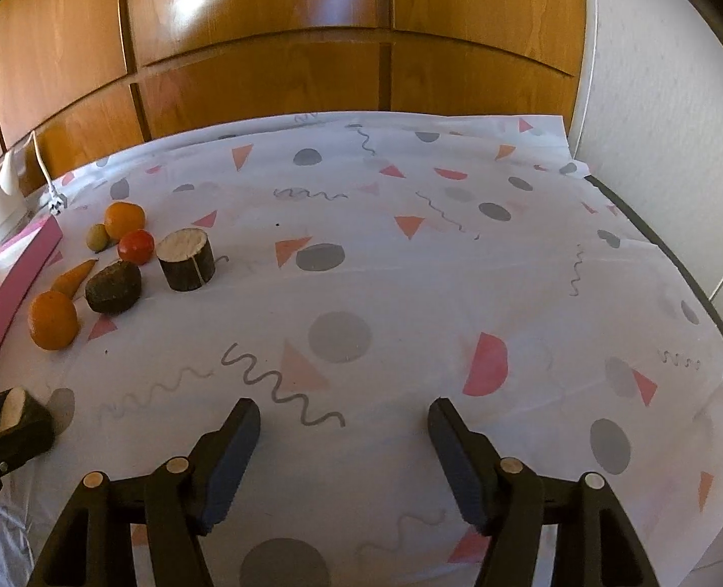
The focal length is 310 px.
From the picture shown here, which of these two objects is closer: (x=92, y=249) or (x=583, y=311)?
(x=583, y=311)

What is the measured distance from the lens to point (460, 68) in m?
0.380

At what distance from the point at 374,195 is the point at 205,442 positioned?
0.749 ft

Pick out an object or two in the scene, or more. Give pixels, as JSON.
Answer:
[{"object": "white wall", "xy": [664, 118]}]

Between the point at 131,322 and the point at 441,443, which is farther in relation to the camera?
the point at 131,322

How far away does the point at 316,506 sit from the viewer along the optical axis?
88mm

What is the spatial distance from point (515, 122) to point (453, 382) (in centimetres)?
45.0

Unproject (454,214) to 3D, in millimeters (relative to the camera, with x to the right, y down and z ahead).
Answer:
(75, -64, 238)

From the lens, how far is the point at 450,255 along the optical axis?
195mm

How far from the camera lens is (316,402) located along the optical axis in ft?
0.393

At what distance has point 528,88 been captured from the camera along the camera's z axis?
15.73 inches

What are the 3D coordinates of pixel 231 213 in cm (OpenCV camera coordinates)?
(-10.6, -6.8, 23.7)

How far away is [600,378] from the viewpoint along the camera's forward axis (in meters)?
0.127

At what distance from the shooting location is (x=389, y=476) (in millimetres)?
98

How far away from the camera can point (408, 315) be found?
0.156 m

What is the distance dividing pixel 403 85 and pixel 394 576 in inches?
20.89

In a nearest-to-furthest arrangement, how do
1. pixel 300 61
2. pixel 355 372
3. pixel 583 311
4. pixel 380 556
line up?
pixel 380 556, pixel 355 372, pixel 583 311, pixel 300 61

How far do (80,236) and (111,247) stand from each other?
3.08 inches
